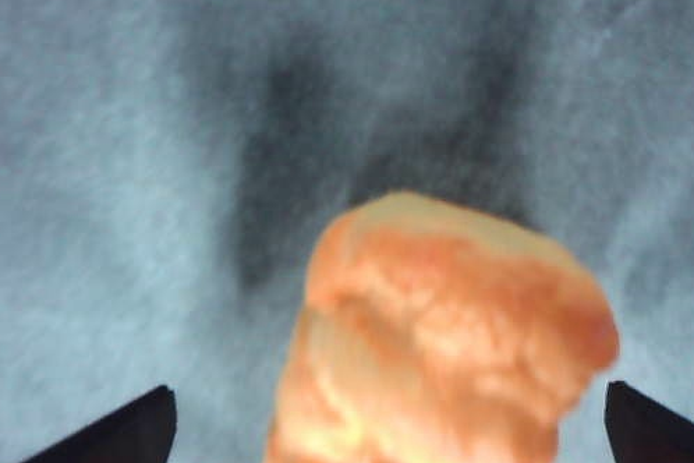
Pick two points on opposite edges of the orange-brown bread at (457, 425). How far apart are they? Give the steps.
True size ≈ 5.2 cm
Endpoints: (279, 380), (556, 450)
Size in the image = √((556 - 279)² + (450 - 380)²) = 286 px
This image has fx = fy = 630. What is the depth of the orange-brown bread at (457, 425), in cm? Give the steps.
Distance = focal length · true size / size in the image = 630 · 5.2 / 286 = 11.5 cm
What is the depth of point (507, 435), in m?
0.10
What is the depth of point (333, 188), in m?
0.13
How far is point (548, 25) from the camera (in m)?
0.12
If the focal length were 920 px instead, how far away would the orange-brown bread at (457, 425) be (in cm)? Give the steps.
Distance = focal length · true size / size in the image = 920 · 5.2 / 286 = 16.7 cm
